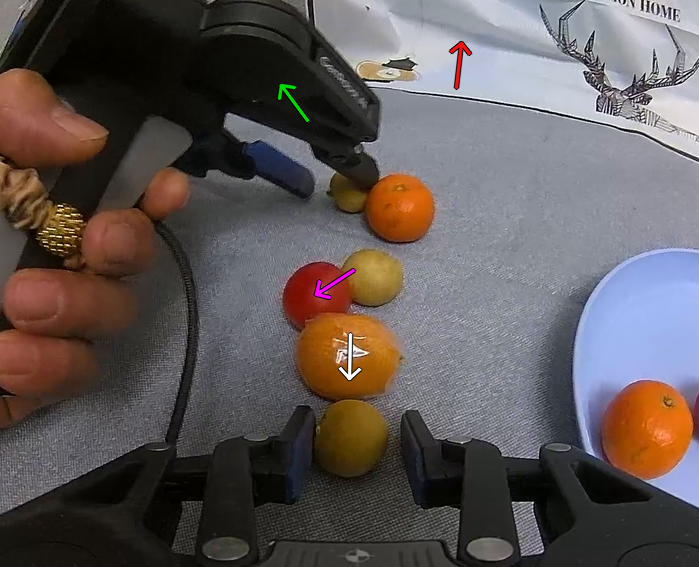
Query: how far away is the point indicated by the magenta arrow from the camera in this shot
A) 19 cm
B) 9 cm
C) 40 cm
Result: A
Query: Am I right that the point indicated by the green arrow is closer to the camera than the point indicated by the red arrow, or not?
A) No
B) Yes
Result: B
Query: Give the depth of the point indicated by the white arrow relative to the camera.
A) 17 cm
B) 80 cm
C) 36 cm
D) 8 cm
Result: A
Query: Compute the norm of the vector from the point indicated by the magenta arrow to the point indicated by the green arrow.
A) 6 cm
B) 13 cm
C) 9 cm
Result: C
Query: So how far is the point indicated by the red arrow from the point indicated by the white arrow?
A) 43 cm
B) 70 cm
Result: A
